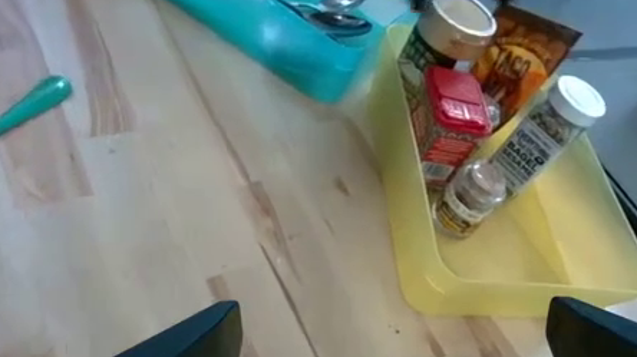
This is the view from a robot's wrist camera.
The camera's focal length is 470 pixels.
the orange packet height off gripper centerline, wrist view: Up by 7.1 cm.
distance camera to the orange packet: 40.6 cm.
alignment offset from the gripper's centerline to the round tin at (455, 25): Right by 5.6 cm, then up by 8.7 cm.
fingertip closer (the white-capped bottle or the red carton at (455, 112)): The red carton.
the round tin forward offset from the gripper tips along the gripper's pointing direction: 28.8 cm.
